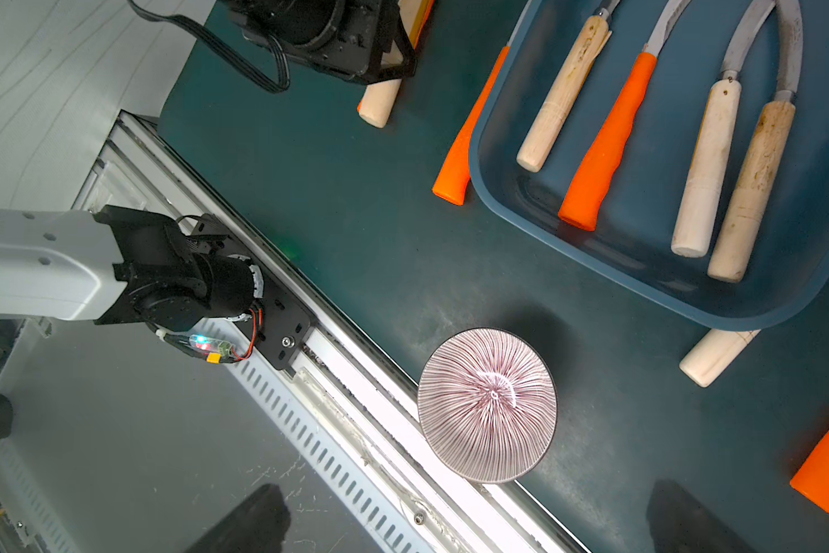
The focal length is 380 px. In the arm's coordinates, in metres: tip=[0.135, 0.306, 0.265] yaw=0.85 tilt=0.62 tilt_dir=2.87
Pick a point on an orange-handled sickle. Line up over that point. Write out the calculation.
Orange-handled sickle: at (452, 181)
Where the gripper would land: (539, 386)
Offset right in the image ≈ -0.077 m
Offset up in the image ≈ 0.171 m
Image right, in the arm's axes = (cos(yaw), sin(yaw)) = (cos(0.85), sin(0.85)) = (0.660, 0.751)
Image up, in the arm's axes = (-sin(yaw), cos(yaw)) = (-0.751, 0.660)
Move = offset right · image right + offset up · image up = -0.077 · (0.660, 0.751) + 0.171 · (-0.751, 0.660) = (-0.179, 0.055) m
New position = tip + move = (0.135, 0.306) + (-0.179, 0.055) = (-0.044, 0.361) m
Distance to move = √((-0.179)² + 0.055²) = 0.187 m
Lined up before the move (within 0.02 m)? 0.187 ≥ 0.02, so no
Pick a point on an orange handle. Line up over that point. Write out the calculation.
Orange handle: at (590, 185)
Where the gripper would land: (539, 386)
Offset right in the image ≈ 0.043 m
Offset up in the image ≈ 0.152 m
Image right, in the arm's axes = (cos(yaw), sin(yaw)) = (cos(0.85), sin(0.85)) = (0.660, 0.751)
Image up, in the arm's axes = (-sin(yaw), cos(yaw)) = (-0.751, 0.660)
Move = offset right · image right + offset up · image up = 0.043 · (0.660, 0.751) + 0.152 · (-0.751, 0.660) = (-0.086, 0.133) m
New position = tip + move = (0.135, 0.306) + (-0.086, 0.133) = (0.049, 0.439) m
Distance to move = √((-0.086)² + 0.133²) = 0.158 m
Lined up before the move (within 0.02 m)? 0.158 ≥ 0.02, so no
